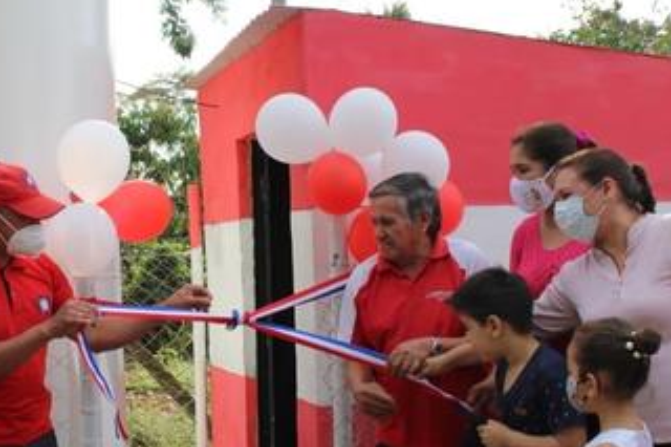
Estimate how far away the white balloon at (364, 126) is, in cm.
383.6
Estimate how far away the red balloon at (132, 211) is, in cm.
374.6
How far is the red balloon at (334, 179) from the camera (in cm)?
383.8
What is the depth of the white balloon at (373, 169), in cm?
392.0
